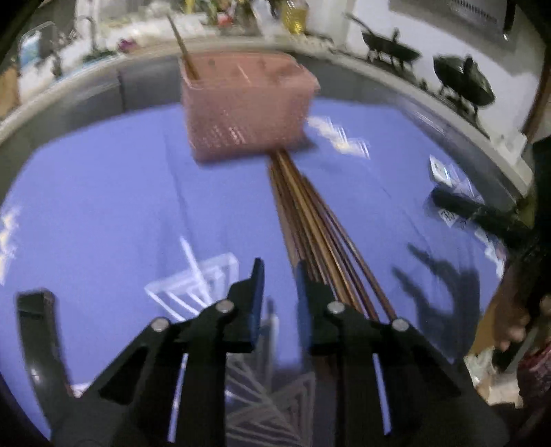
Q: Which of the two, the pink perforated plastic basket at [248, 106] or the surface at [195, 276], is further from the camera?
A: The pink perforated plastic basket at [248, 106].
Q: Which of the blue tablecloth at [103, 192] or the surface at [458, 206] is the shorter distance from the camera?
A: The surface at [458, 206].
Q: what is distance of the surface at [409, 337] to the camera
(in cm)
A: 5.7 centimeters.
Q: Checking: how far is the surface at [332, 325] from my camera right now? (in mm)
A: 73 millimeters.
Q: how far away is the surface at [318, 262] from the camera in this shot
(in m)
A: 0.189 meters.
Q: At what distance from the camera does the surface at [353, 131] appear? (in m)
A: 0.384 meters.
